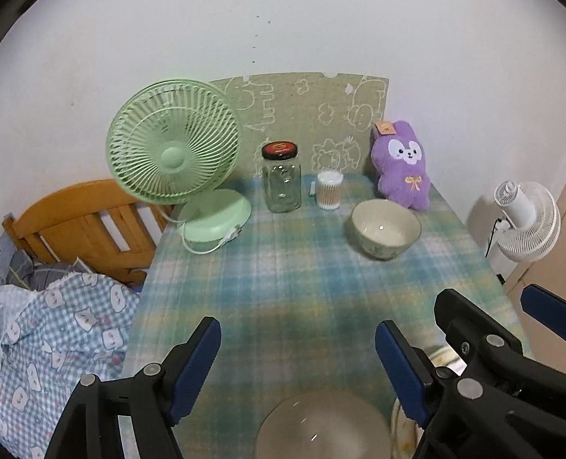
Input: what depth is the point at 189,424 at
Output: The point at 189,424 has a depth from the camera of 22.6 cm.
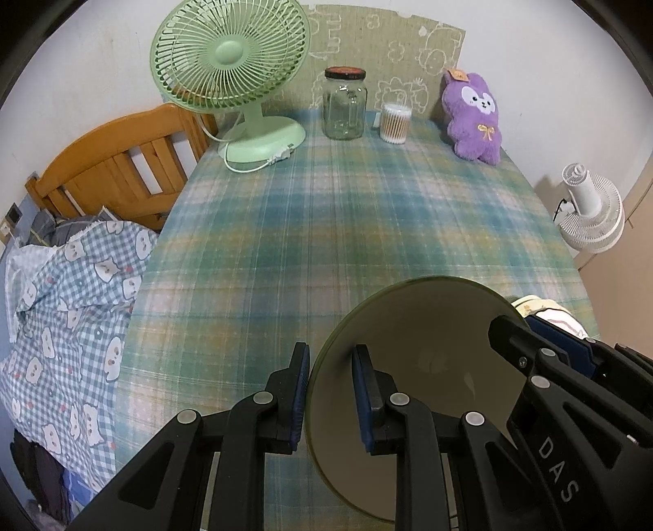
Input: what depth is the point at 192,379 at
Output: The point at 192,379 has a depth from the camera of 21.2 cm.
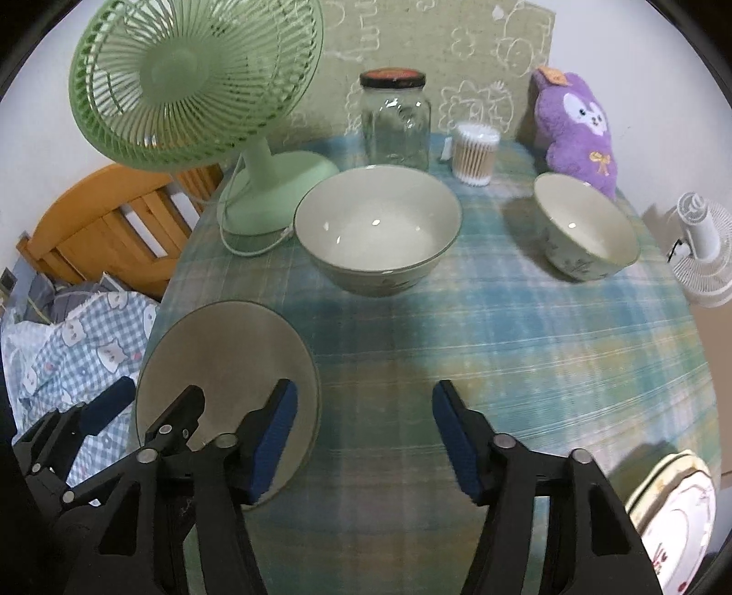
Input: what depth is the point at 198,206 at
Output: The point at 198,206 has a depth from the camera of 43.7 cm.
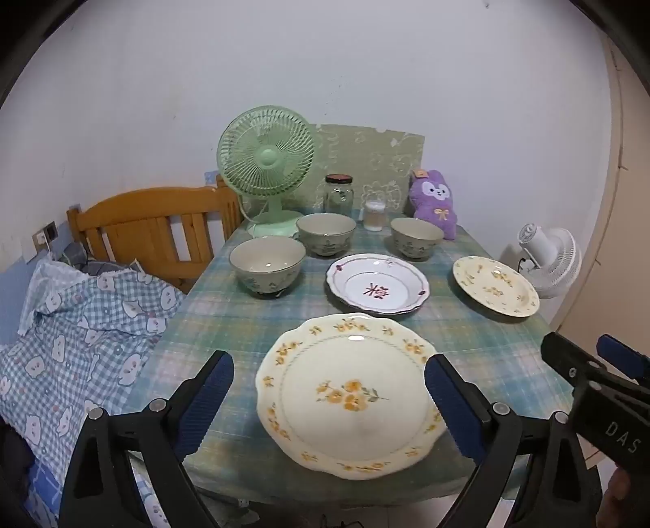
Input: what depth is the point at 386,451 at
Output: The point at 386,451 has a depth from the camera of 19.7 cm.
